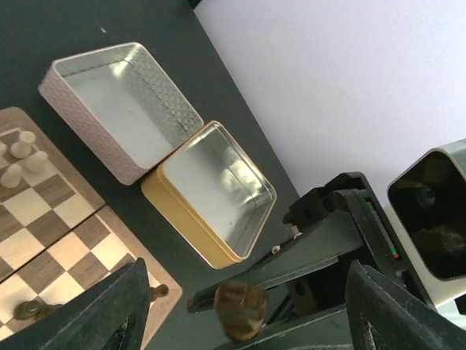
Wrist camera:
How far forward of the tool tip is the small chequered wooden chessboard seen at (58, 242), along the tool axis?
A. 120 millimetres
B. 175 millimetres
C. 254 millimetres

B

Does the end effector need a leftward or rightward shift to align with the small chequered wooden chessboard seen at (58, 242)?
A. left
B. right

A

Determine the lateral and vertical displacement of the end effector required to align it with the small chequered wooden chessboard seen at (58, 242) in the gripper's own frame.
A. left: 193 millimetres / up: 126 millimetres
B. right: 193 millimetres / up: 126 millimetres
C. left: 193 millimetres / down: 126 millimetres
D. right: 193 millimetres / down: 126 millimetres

C

